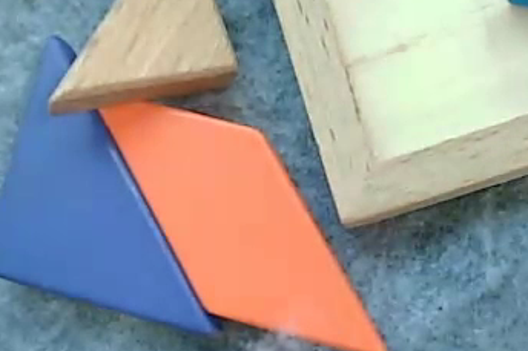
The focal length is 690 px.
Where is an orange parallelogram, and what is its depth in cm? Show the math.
Pixel: (258, 261)
Edge pixels: (183, 268), (302, 200)
Span in pixels = √((302 − 183)² + (268 − 200)²) = 137 px
Physical span ≈ 2.5 cm
Distance = focal length × physical span / span in pixels = 690 × 2.5 / 137 = 12.6 cm
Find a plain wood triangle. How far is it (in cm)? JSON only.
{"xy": [158, 43], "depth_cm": 12.6}
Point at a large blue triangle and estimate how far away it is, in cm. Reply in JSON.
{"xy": [74, 233], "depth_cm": 12.9}
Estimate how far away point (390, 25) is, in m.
0.13
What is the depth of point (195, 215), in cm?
12.8
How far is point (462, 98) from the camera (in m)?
0.13
